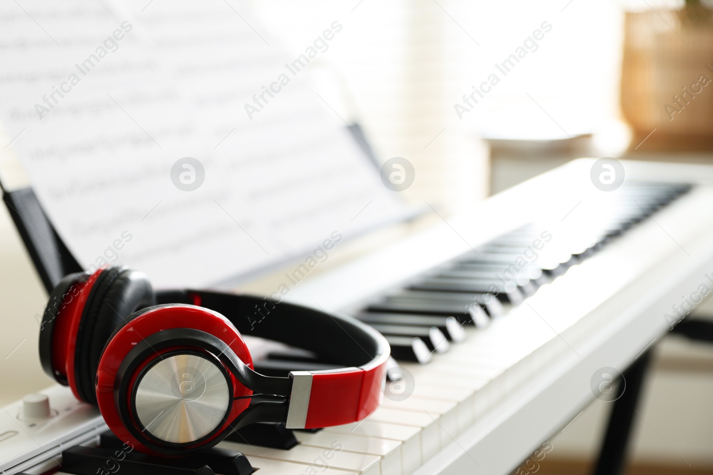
Would the white piano key at pixel [325, 460] be farther from the viewpoint than the headphone headband?

no

Say the depth of the red headphones. (Unit: inches)

20.5 inches

depth from camera for the black ear cushion at pixel [107, 320]
(Unit: inches)

21.9 inches

Which is nearest the camera out of point [459, 322] and point [203, 328]?

point [203, 328]

Is the separation between the red ear cup at pixel [166, 382] and the camera under 35 inches?

yes

Kindly provide the distance between the red headphones at pixel [201, 360] and the black ear cushion at pixel [107, 320]. (Unit: inches)

2.4 inches

Looking at this photo, what's the depth of point [441, 456], in inches?

24.1 inches

From this vantage point, how far off is point [84, 151], in inches?

28.5 inches

